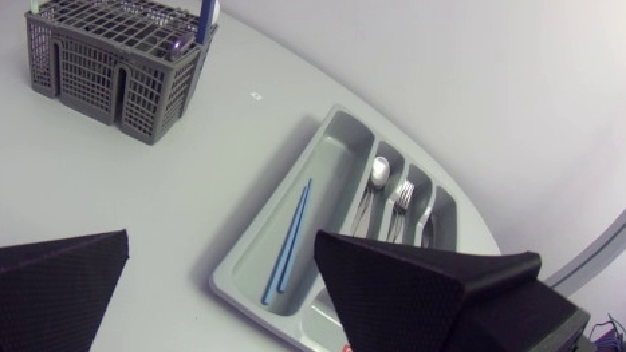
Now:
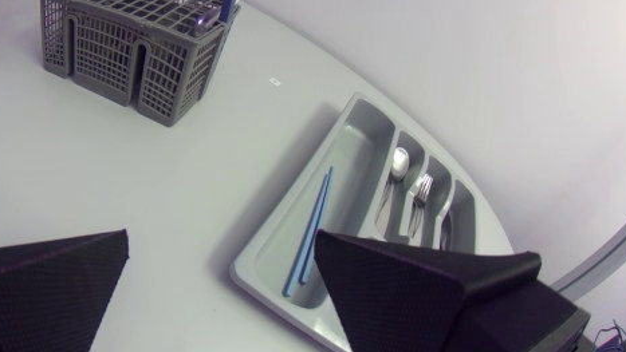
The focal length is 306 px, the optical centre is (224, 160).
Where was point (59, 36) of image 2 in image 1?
[45, 59]
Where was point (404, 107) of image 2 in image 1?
[386, 115]
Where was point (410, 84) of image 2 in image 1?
[392, 92]
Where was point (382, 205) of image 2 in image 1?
[361, 214]
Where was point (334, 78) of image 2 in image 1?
[315, 89]
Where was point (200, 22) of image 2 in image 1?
[176, 45]
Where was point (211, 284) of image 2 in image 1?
[192, 294]
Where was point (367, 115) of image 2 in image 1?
[347, 126]
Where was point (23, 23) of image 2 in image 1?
[11, 43]
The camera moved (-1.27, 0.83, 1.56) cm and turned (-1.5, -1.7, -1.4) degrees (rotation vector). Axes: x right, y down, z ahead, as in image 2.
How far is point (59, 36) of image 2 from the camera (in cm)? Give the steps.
Same point in image 1: (45, 59)
Lens distortion: too large to triangulate
Depth by eye: about 30.6 cm
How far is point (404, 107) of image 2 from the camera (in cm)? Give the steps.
Same point in image 1: (386, 115)
Lens distortion: too large to triangulate
Depth by eye: about 61.8 cm
